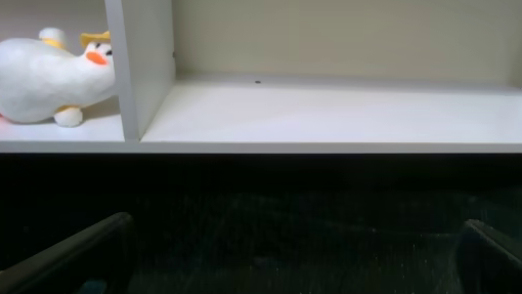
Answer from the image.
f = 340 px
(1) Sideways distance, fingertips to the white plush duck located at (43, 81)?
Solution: Left: 0.226 m.
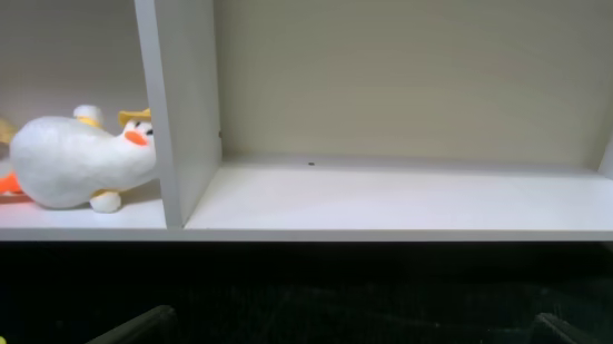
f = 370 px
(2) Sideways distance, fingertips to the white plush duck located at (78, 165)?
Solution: Left: 0.226 m.
